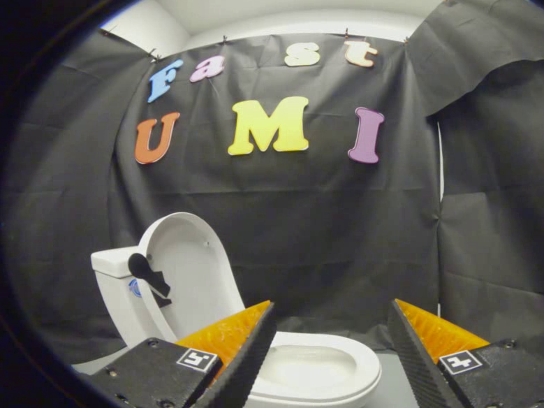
As far as I can tell, the spot at pixel (357, 213) is 99.8 cm from the camera.
Measured from the camera, the spot at pixel (431, 124) is 78.9 cm away.
The black cloth wall at (318, 242) has a depth from the camera of 104.6 cm.
